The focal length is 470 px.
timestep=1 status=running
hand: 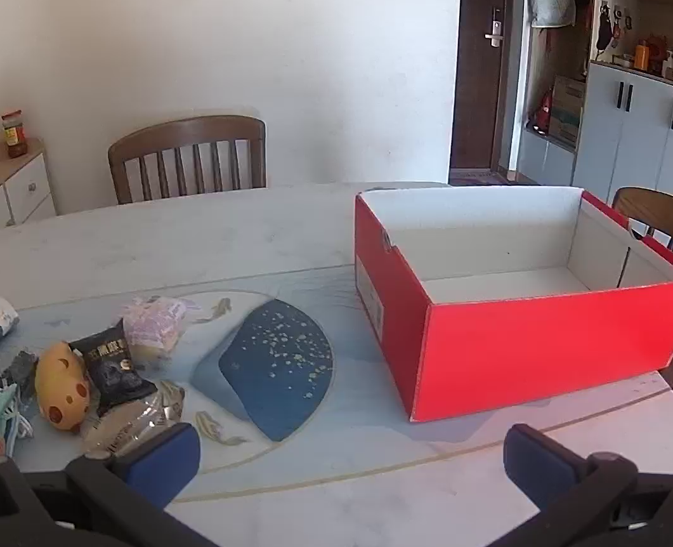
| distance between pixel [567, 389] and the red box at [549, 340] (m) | 0.074 |
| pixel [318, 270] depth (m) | 0.554 |
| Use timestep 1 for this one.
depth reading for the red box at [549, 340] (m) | 0.324 |
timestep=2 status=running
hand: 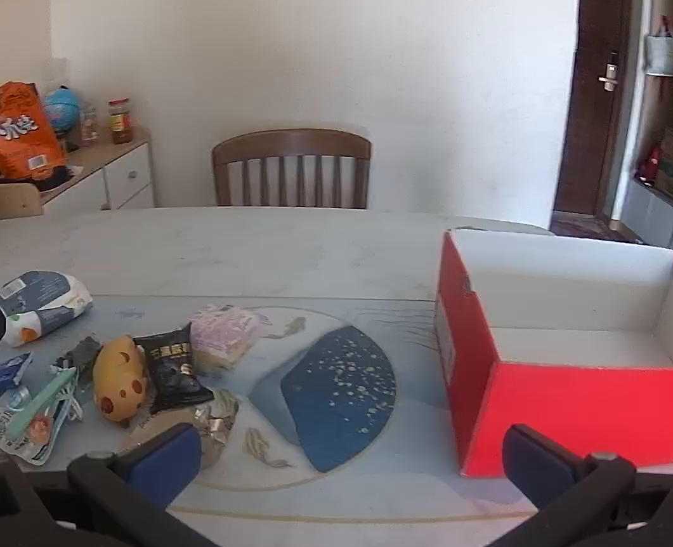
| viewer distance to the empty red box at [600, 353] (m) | 0.443 |
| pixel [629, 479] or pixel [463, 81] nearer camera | pixel [629, 479] |
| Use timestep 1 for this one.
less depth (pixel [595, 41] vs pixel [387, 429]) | pixel [387, 429] |
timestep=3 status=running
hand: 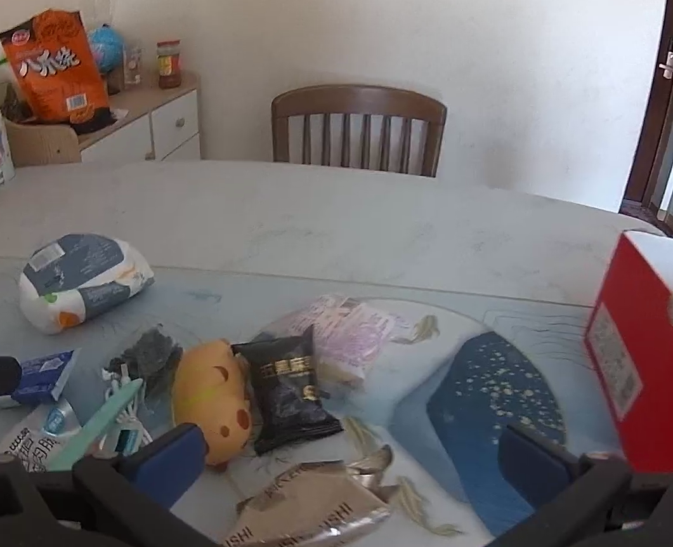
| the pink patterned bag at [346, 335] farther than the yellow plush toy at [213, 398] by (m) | 0.055 |
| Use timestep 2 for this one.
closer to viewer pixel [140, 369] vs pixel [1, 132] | pixel [140, 369] |
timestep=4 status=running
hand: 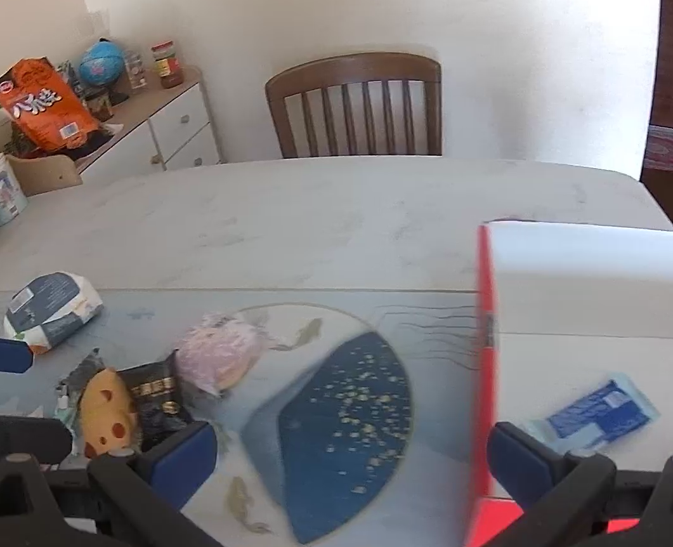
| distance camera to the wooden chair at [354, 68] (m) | 1.140 |
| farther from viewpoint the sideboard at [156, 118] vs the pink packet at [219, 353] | sideboard |
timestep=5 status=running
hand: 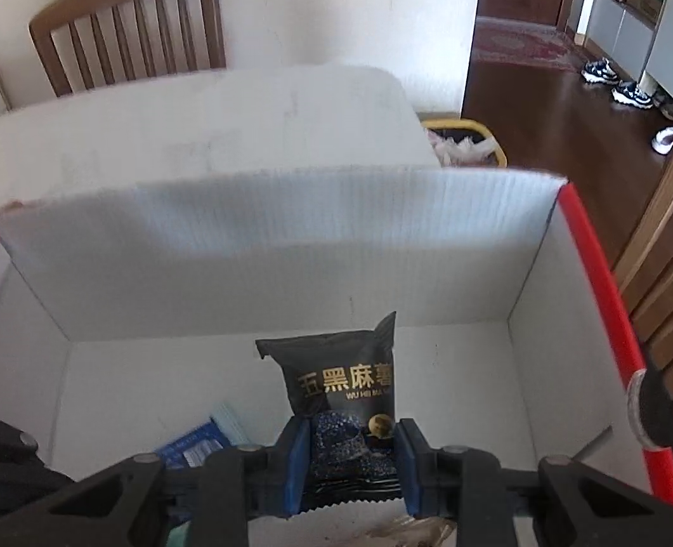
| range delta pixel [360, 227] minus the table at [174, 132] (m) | -0.200 |
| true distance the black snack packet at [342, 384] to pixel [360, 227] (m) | 0.083 |
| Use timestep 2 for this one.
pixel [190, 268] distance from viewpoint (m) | 0.612 |
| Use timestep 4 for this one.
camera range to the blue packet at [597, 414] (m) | 0.287 |
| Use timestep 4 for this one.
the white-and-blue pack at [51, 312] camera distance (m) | 0.466 |
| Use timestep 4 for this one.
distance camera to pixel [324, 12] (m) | 1.132 |
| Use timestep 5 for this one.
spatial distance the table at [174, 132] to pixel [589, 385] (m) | 0.393 |
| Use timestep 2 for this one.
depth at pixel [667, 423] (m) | 0.277 |
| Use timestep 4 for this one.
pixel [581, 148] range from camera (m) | 1.198 |
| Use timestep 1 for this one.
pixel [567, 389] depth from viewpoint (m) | 0.363 |
